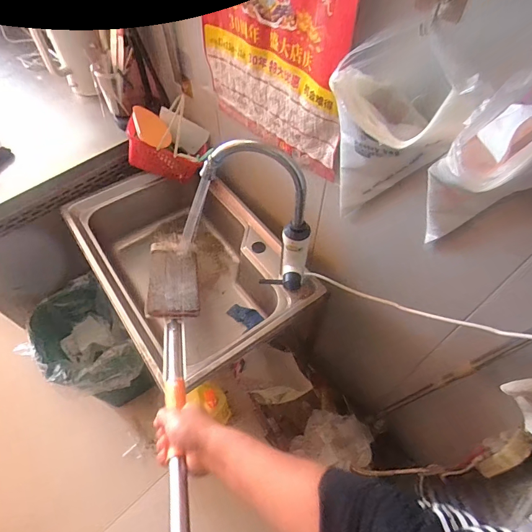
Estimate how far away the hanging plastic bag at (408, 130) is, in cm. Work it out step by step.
Edges: (339, 187), (489, 94)
Physical span: about 29.0 cm
Apparent span = sqrt((489 - 339)^2 + (187 - 94)^2) = 176 px
Focal length: about 360 px
Distance from the camera = focal length * physical span / apparent span = 360 * 29.0 / 176 = 59.3 cm
